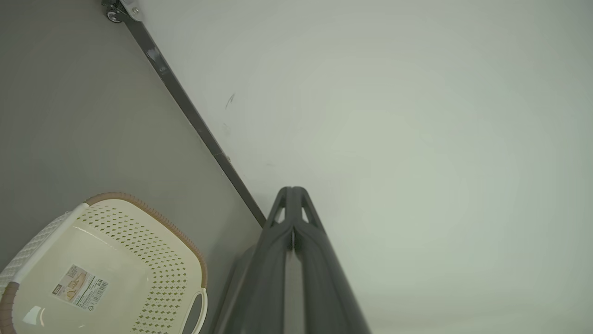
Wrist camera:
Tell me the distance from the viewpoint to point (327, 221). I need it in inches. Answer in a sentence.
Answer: Seen from the camera, point (327, 221) lies at a depth of 40.8 in.
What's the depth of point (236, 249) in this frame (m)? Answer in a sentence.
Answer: Relative to the camera, point (236, 249) sits at a depth of 0.907 m.
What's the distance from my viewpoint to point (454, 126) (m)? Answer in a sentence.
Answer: The range from the camera to point (454, 126) is 0.704 m.
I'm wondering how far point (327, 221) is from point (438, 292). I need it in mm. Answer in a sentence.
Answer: As the crow flies, point (438, 292) to point (327, 221) is 825 mm.
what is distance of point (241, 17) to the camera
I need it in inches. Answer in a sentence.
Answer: The camera is separated from point (241, 17) by 24.3 in.
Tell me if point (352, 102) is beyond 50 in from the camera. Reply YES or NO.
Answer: NO
